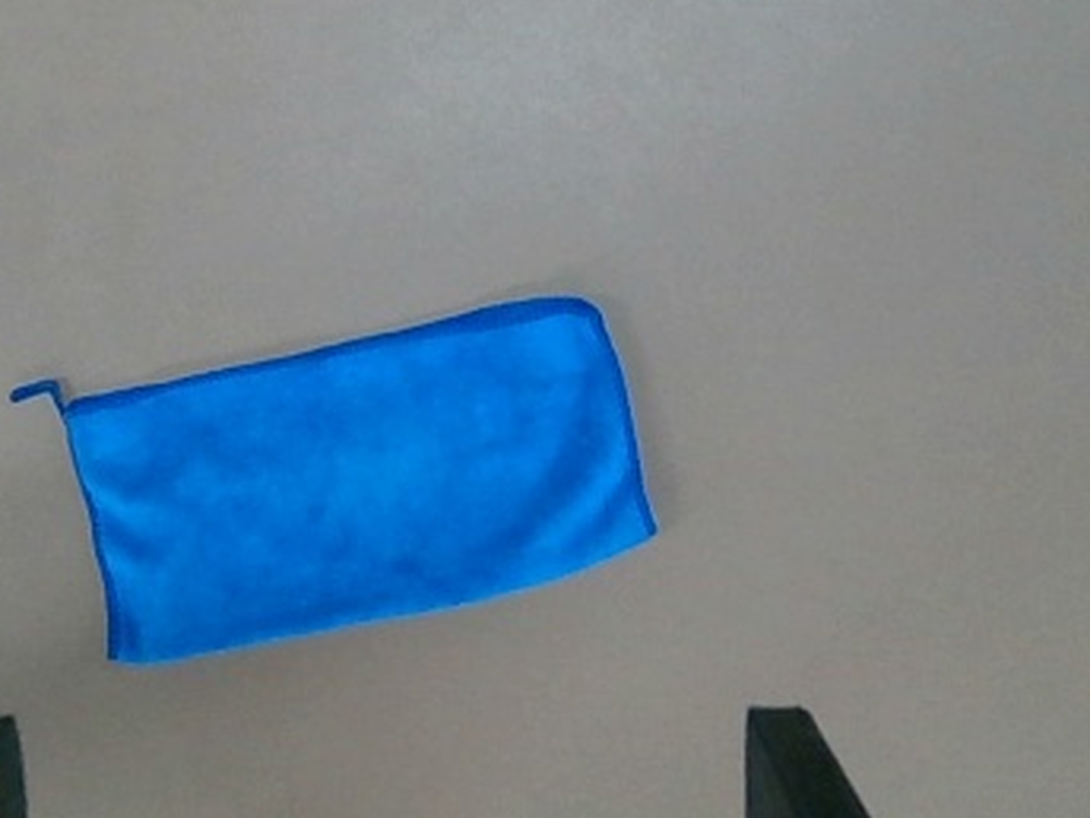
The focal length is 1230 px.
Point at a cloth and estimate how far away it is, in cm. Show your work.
Location: (442, 464)
Endpoints: (92, 523), (631, 422)
Span in the image = √((631 - 92)² + (523 - 422)²) = 548 px
Real span ≈ 29.1 cm
Depth = focal length × real span / span in the image = 1230 × 29.1 / 548 = 65.3 cm
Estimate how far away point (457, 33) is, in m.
0.633
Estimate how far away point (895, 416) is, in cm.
65.5
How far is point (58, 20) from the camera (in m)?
0.629
